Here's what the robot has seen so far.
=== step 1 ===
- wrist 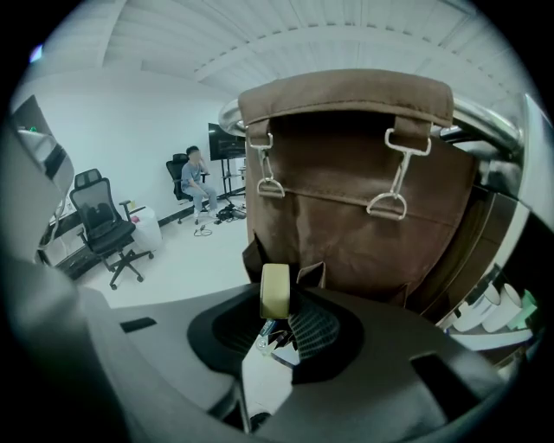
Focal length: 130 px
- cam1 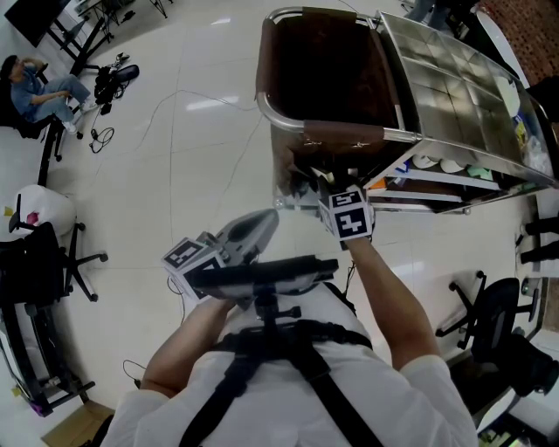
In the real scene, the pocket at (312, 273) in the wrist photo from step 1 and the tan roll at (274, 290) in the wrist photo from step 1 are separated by 3 inches, point to point.
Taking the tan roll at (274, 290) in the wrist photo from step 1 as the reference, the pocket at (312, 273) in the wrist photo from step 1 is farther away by 3 inches.
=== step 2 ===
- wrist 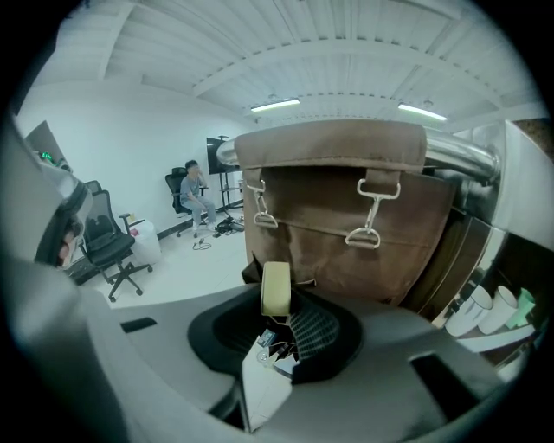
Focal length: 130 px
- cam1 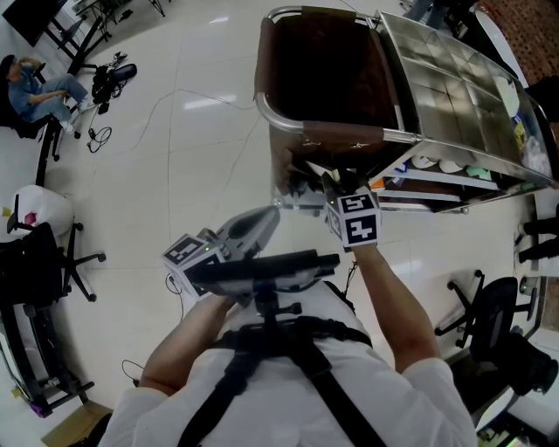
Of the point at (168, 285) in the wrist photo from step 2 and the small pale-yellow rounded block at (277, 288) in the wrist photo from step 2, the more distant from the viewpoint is the point at (168, 285) in the wrist photo from step 2.
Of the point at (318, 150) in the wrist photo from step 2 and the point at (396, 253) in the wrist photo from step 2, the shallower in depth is the point at (318, 150) in the wrist photo from step 2.
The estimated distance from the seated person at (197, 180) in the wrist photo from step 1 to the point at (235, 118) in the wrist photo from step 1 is 103 inches.
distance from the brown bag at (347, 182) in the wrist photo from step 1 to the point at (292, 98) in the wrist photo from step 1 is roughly 3 inches
